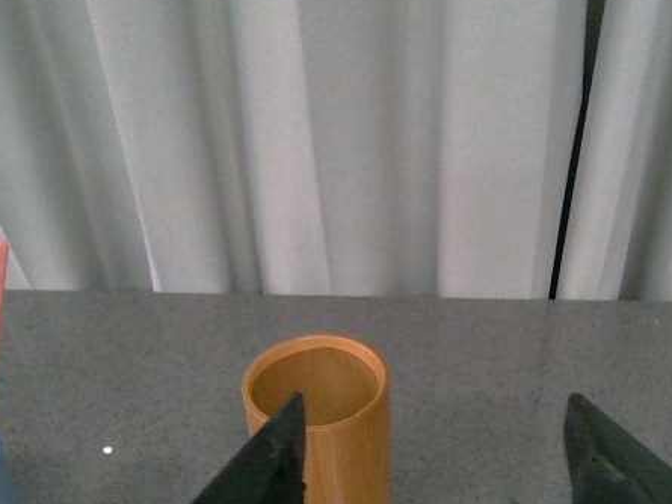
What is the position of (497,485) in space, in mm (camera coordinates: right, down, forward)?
(114, 165, 412)

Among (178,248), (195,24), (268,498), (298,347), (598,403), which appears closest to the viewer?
(268,498)

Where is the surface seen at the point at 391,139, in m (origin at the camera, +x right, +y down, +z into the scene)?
(0.055, -0.109, 0.584)

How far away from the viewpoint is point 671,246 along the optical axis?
60.5cm

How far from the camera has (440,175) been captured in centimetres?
58.1

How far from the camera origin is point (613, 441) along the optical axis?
8.1 centimetres

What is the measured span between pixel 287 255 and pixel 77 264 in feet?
0.824

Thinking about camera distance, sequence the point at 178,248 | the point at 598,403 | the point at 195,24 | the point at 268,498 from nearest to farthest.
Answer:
the point at 268,498 → the point at 598,403 → the point at 195,24 → the point at 178,248

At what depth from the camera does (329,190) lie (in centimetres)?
58.9

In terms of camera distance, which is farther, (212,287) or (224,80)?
(212,287)

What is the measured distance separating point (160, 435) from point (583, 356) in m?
0.374

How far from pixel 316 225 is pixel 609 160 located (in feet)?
0.941

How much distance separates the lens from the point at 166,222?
632 mm

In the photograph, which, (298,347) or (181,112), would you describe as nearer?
(298,347)

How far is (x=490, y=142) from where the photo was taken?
1.807ft

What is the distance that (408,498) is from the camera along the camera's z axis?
408mm

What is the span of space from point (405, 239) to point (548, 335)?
0.591ft

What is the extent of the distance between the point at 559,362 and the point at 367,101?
29.6cm

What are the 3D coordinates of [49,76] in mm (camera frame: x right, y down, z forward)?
(-285, -175, 623)

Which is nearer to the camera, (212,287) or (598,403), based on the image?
(598,403)

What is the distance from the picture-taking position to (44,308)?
65.8 centimetres

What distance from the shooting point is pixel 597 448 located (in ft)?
0.272

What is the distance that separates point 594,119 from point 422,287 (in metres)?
0.250
